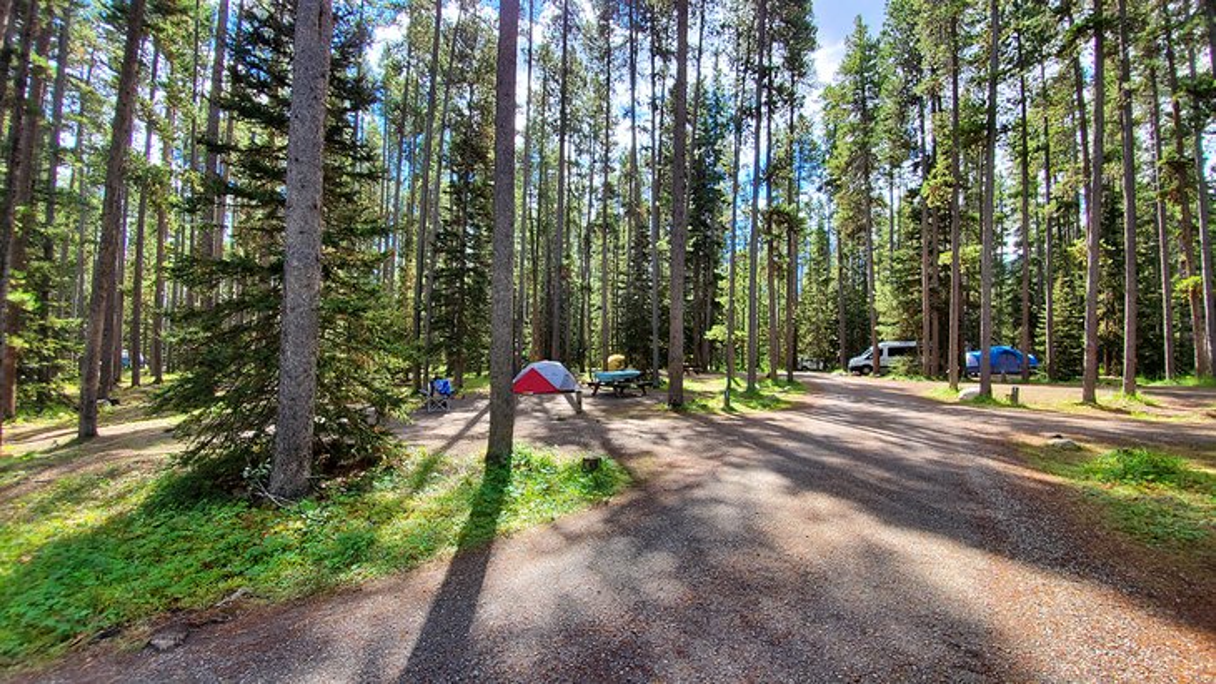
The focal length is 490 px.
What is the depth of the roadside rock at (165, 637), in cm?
329.8
